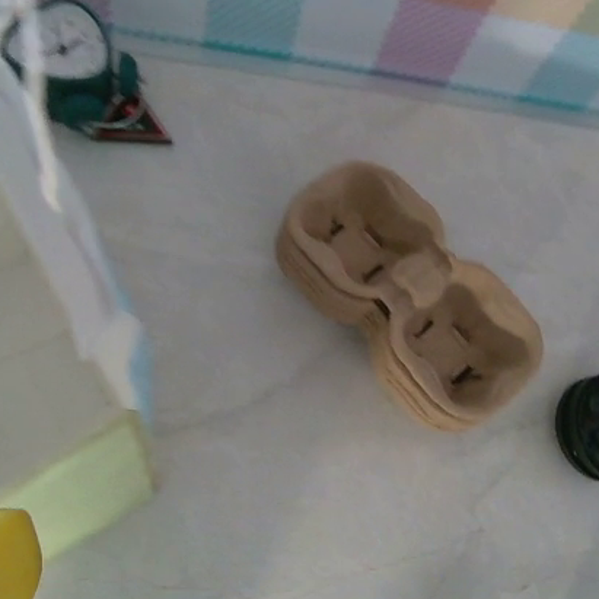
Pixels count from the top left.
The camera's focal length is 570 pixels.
If the camera were level and pointing due north, would the cardboard carrier be toward the west or east?
East.
From the camera's perspective, if the gripper moves sideways to knock the cardboard carrier aside, is the gripper side farthest from the cardboard carrier its left or right?
Left.
